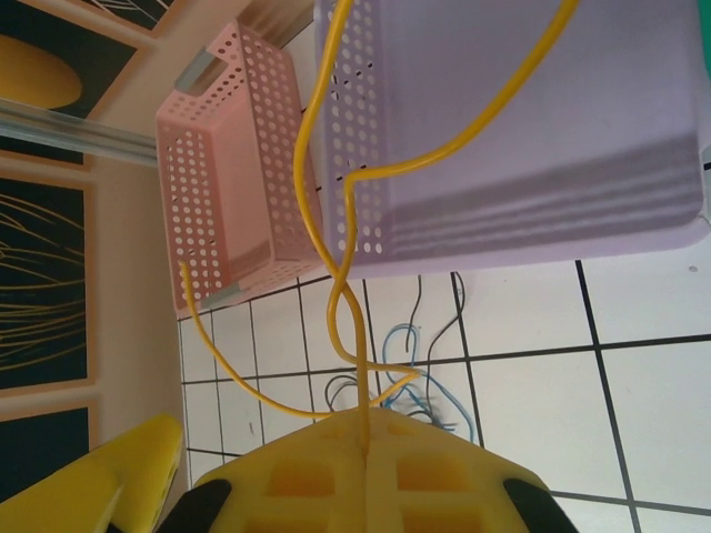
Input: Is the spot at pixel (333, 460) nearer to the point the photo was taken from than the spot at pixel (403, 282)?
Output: Yep
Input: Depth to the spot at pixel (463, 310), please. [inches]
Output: 14.4 inches
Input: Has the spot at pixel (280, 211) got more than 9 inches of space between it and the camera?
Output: Yep
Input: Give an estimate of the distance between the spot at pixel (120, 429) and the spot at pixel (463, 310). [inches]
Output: 23.9 inches
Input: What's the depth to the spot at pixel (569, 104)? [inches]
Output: 12.2 inches
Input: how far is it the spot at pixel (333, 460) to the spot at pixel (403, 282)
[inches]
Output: 13.5 inches
